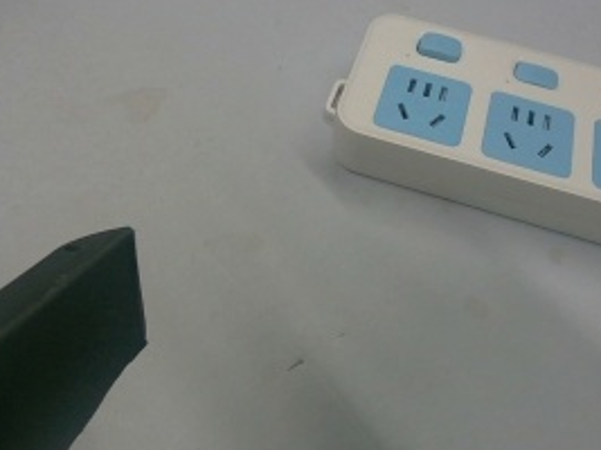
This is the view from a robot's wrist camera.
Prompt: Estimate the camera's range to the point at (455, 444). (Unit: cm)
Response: Around 16 centimeters

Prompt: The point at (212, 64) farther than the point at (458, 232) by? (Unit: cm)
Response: Around 4 centimeters

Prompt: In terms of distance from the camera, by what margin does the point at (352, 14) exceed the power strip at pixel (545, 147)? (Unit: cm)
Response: Around 8 centimeters

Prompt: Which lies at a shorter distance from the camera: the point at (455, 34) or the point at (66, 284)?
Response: The point at (66, 284)

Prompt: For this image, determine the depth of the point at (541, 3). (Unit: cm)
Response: Around 26 centimeters

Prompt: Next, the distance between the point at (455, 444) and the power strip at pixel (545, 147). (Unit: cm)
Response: Around 11 centimeters

